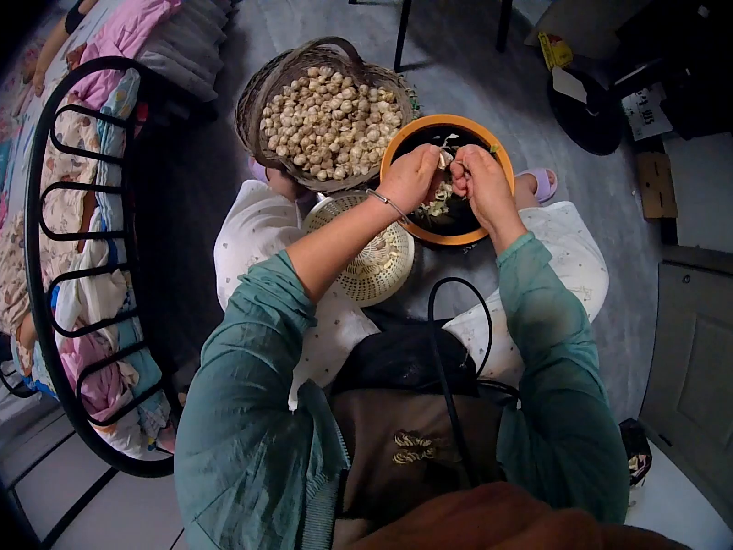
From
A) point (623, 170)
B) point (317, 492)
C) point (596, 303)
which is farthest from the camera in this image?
point (623, 170)

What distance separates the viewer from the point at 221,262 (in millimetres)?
381

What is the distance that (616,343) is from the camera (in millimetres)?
762

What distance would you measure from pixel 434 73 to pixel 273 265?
2.648ft

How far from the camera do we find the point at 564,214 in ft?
1.531

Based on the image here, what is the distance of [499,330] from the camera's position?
415mm

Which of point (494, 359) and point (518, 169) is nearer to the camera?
point (494, 359)

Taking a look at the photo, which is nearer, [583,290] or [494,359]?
[583,290]

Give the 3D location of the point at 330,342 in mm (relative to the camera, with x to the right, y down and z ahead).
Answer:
(-57, 104, 427)

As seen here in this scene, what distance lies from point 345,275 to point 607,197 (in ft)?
3.145

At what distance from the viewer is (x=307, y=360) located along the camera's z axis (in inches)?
16.29

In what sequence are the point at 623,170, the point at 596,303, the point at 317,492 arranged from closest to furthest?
the point at 317,492, the point at 596,303, the point at 623,170

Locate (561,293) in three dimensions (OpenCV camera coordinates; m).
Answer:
(0.260, 0.022, 0.311)

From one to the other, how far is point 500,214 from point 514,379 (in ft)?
0.851

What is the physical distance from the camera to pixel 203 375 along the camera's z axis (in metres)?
0.214

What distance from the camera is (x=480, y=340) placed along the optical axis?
1.400 ft

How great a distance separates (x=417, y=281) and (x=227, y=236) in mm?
558

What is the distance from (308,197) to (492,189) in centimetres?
62.2

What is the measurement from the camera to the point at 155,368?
0.441 m

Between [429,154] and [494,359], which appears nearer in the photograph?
[429,154]

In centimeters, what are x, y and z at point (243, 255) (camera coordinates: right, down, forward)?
(-17.6, -2.9, 37.7)

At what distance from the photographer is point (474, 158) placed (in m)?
0.337

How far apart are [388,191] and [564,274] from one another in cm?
30.0
